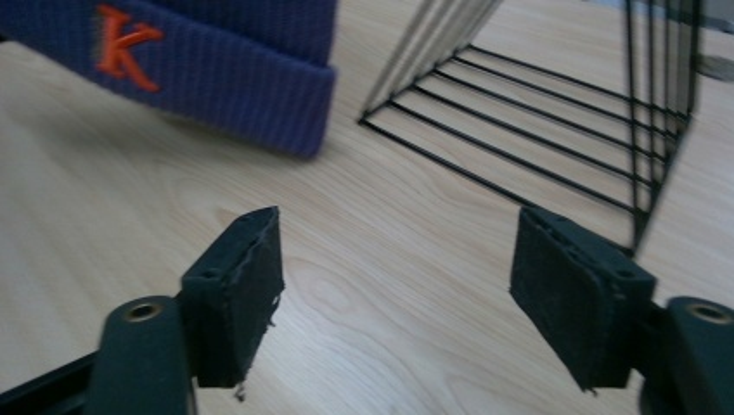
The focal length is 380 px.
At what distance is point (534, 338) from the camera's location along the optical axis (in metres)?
0.170

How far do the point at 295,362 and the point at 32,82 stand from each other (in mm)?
347

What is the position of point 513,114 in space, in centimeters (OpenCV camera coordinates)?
(11.2, -7.1, 28.4)

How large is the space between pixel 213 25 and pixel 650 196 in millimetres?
274

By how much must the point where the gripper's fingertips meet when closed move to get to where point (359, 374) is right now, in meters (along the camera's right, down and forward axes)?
(-0.012, 0.063, 0.048)

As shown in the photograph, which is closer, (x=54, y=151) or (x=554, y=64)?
(x=54, y=151)

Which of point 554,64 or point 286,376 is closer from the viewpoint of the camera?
point 286,376

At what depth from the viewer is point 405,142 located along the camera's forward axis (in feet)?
0.851

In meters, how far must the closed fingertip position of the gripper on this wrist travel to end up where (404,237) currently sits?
0.097

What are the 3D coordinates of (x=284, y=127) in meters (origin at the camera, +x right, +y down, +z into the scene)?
(-0.051, -0.051, 0.237)

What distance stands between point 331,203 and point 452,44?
0.232 m

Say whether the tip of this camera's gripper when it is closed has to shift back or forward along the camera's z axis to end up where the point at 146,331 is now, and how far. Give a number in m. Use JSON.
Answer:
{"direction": "back", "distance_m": 0.052}

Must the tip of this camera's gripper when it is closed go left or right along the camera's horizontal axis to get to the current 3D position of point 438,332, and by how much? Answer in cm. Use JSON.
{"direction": "right", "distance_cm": 2.5}

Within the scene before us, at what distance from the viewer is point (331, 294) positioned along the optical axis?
185 millimetres

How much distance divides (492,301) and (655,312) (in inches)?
4.84

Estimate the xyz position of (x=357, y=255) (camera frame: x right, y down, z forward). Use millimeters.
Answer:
(-4, 25, 201)

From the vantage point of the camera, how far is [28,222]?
0.217 m

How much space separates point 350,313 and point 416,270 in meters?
0.041

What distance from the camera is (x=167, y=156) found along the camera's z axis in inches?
10.05

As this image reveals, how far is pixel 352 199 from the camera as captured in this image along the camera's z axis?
22.8 centimetres

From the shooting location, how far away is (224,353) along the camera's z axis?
0.222 feet

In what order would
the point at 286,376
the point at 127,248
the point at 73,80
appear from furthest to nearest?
the point at 73,80 > the point at 127,248 > the point at 286,376

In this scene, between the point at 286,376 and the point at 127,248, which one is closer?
the point at 286,376

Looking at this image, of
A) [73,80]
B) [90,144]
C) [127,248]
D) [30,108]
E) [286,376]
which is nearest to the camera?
[286,376]

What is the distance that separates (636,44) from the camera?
1.182 feet

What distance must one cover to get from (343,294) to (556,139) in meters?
0.189

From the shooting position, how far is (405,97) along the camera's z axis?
0.986ft
